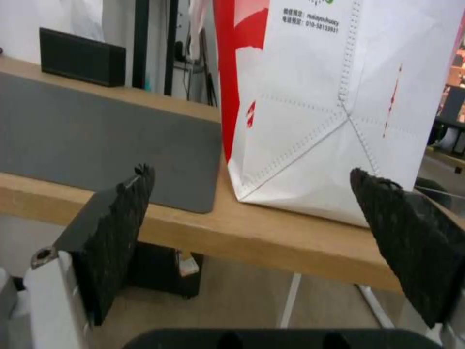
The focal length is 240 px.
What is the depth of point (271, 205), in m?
0.28
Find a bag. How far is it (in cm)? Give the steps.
Position in the image: (330, 106)
Edges: (222, 113), (436, 113)
Apparent size = 436 − 222 = 214 px
Real size ≈ 24.0 cm
Distance from the camera = focal length × real size / apparent size = 240 × 24.0 / 214 = 26.9 cm
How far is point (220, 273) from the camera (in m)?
1.40
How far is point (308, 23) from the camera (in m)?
0.24
